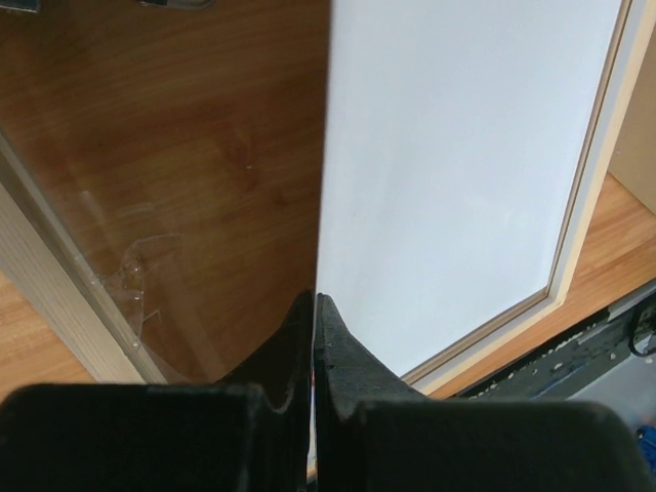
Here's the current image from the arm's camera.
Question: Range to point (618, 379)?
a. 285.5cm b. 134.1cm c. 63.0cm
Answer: c

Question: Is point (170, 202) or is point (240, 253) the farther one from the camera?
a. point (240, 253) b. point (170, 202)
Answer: a

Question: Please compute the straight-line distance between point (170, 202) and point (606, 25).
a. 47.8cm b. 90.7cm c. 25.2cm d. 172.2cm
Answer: c

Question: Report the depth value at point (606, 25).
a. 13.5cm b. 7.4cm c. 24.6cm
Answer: c

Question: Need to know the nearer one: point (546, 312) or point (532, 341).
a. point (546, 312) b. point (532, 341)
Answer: a

